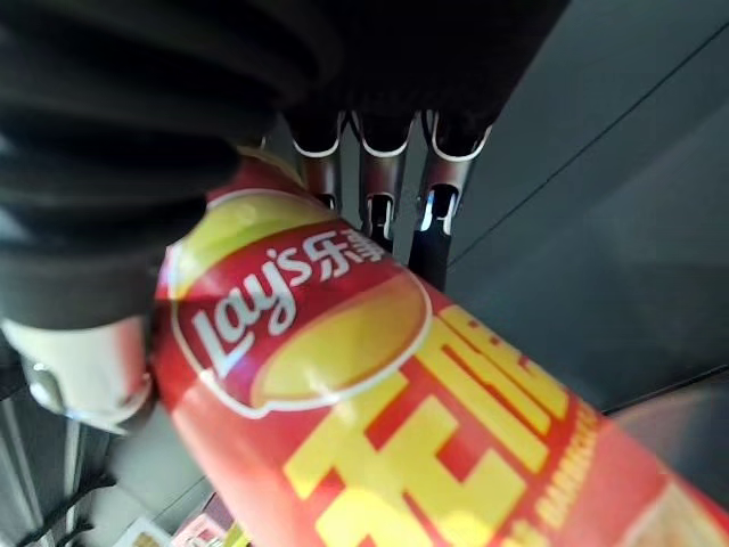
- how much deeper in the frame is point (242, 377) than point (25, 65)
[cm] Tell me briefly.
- Just about 3.4 cm.
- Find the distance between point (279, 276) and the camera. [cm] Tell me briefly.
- About 7.7 cm from the camera.
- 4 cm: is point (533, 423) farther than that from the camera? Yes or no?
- Yes.
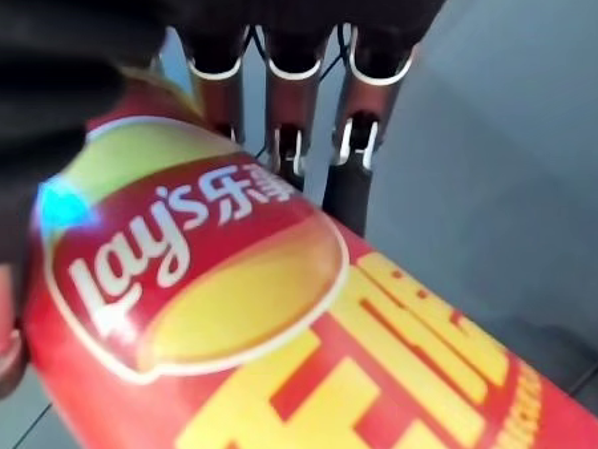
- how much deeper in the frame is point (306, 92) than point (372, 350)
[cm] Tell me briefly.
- Just about 5.8 cm.
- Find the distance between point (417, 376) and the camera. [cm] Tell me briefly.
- About 6.6 cm from the camera.
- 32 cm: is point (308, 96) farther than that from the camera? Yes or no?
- No.
